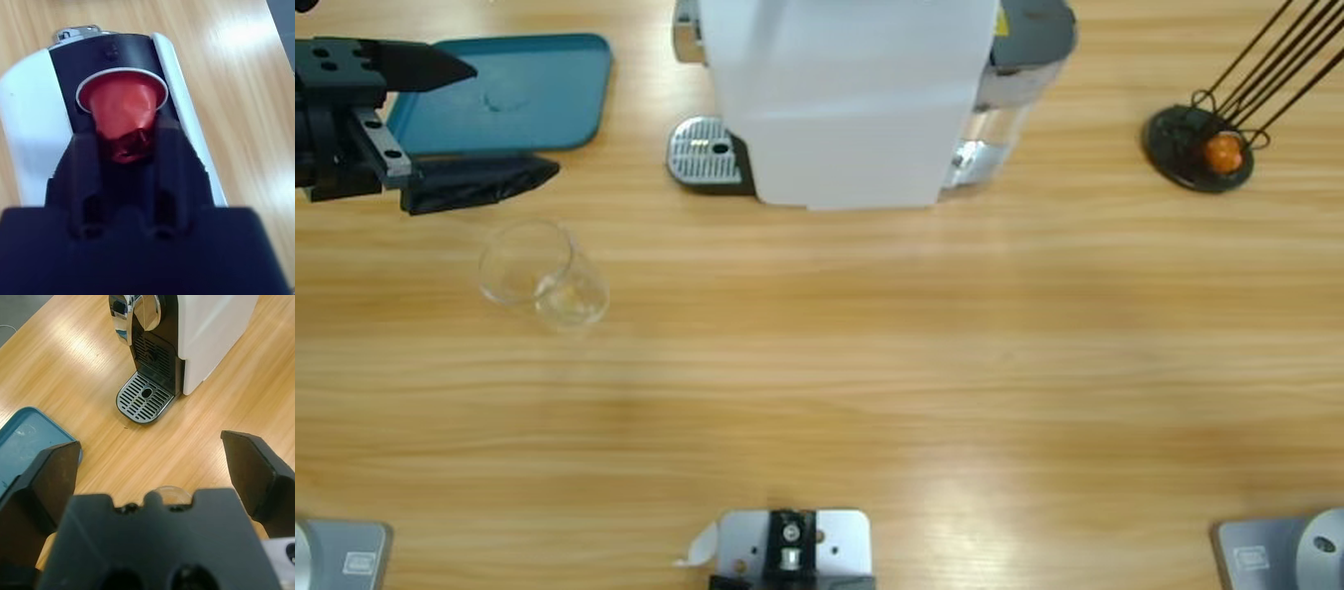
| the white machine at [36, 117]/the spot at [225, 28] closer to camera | the white machine at [36, 117] |
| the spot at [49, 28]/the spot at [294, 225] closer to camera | the spot at [49, 28] |
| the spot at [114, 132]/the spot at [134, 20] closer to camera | the spot at [114, 132] |
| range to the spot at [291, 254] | 0.413 m |
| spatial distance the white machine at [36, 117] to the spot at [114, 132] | 0.043 m |
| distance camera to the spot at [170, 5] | 0.409 m |
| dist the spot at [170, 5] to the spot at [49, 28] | 0.173 m |
